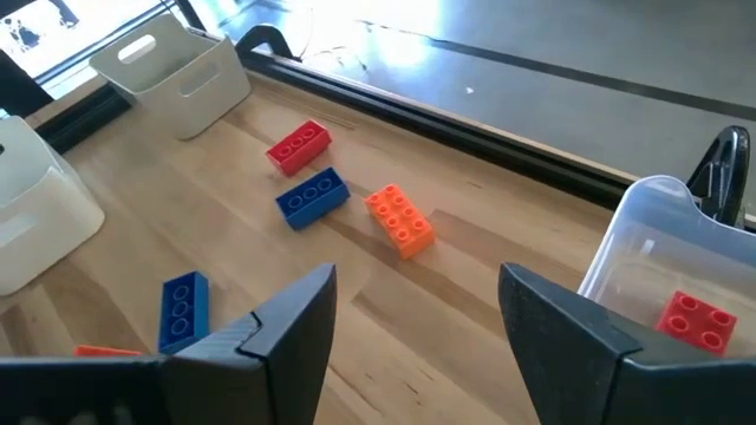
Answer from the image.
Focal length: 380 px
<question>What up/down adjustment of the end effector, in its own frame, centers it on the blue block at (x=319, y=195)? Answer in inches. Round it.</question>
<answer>down by 2</answer>
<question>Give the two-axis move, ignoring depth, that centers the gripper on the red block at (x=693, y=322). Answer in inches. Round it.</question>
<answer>right by 7, then down by 3</answer>
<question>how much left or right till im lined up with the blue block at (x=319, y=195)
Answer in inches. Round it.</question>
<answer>left by 3</answer>
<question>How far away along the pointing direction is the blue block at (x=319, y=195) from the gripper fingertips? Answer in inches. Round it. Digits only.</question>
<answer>10</answer>
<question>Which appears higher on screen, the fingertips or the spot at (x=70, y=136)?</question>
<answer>the spot at (x=70, y=136)</answer>
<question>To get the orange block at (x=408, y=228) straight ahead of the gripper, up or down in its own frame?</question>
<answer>down</answer>
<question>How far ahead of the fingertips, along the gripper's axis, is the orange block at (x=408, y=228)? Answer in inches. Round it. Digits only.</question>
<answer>8</answer>
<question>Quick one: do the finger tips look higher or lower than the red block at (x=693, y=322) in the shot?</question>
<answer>higher</answer>
